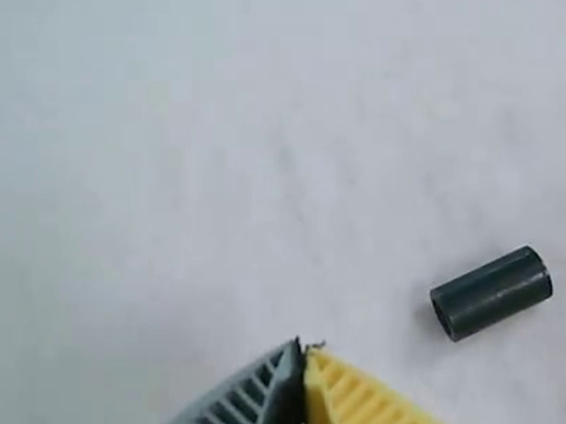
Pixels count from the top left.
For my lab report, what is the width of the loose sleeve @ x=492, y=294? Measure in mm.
18mm
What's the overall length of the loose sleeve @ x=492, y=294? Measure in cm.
3.7cm
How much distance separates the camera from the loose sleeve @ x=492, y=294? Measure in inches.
7.6in
